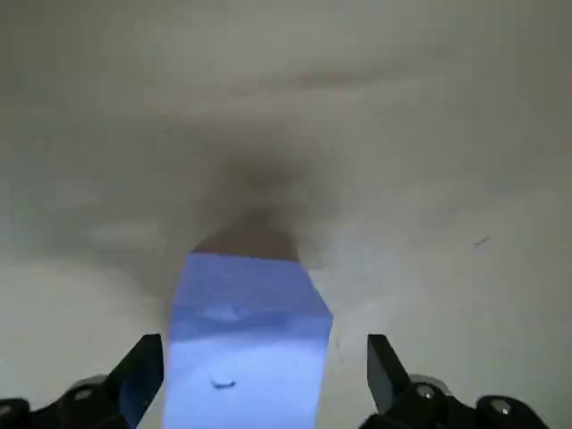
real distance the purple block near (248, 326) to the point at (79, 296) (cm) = 11
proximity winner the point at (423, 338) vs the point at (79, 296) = point at (79, 296)
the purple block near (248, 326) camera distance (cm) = 12
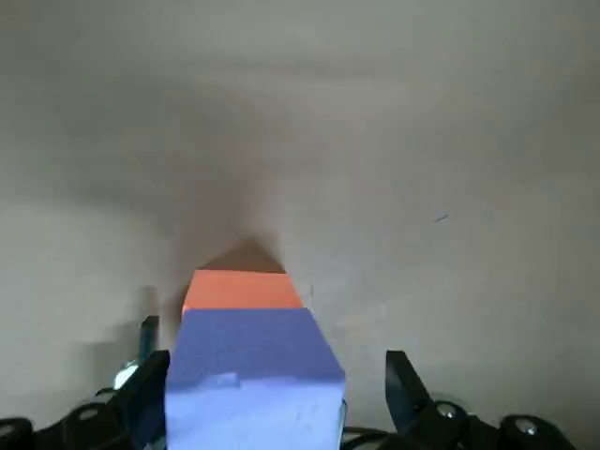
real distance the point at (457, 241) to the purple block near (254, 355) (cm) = 20
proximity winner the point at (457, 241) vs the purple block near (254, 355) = purple block near (254, 355)
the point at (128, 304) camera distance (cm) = 23
